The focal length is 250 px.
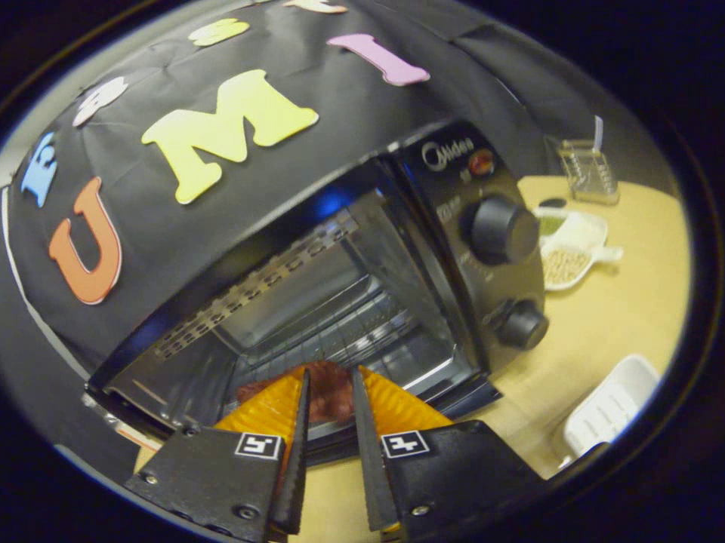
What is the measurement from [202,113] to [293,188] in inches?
12.72

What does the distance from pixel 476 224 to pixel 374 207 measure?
47 mm

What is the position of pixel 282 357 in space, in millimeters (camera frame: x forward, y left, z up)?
(256, 89, -113)

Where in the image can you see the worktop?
(605,317)

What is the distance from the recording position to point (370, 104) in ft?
1.357

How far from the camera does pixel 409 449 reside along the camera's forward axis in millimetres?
57

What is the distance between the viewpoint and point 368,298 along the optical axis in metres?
0.283

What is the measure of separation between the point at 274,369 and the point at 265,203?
0.331 meters

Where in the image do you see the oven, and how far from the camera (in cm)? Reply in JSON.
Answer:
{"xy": [325, 264], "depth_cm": 32.3}

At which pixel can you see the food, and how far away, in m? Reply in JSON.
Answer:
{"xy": [329, 392], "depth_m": 0.148}

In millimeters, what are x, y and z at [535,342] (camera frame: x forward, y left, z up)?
(123, -113, -49)

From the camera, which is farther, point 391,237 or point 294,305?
point 294,305

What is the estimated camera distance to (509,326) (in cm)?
12.4

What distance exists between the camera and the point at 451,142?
88 mm

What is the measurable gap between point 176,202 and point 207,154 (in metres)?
0.127

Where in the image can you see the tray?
(609, 411)

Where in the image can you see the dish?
[571, 249]

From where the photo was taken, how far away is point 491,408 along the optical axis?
14.2cm

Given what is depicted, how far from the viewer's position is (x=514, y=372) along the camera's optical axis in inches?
6.27

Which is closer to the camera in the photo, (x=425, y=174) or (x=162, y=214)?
(x=425, y=174)

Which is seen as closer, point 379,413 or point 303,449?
point 303,449

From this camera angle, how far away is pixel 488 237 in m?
0.097
